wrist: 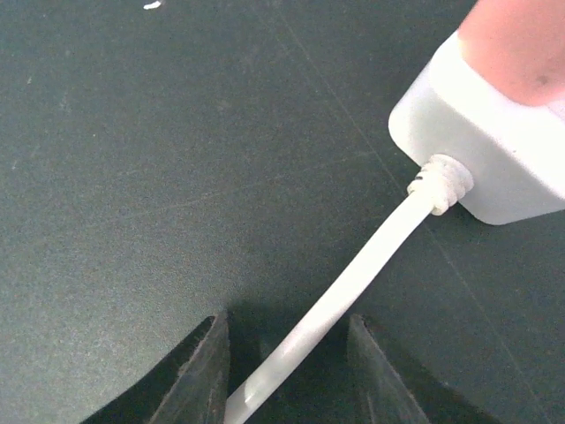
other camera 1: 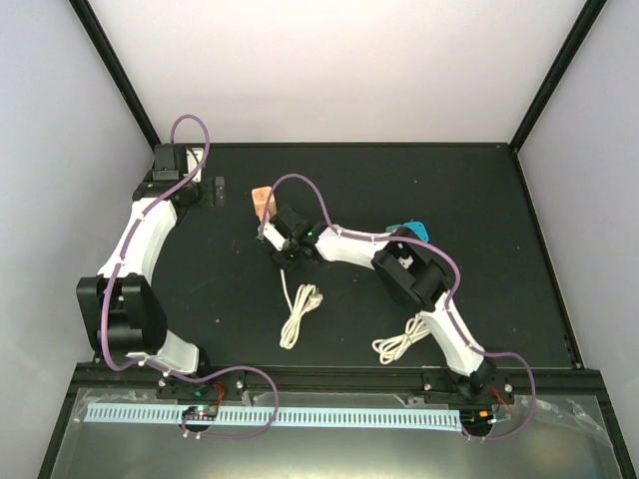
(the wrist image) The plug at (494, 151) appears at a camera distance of 79 mm.
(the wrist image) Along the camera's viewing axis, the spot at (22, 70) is 112 mm out.
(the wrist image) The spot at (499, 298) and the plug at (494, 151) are 46 mm apart.
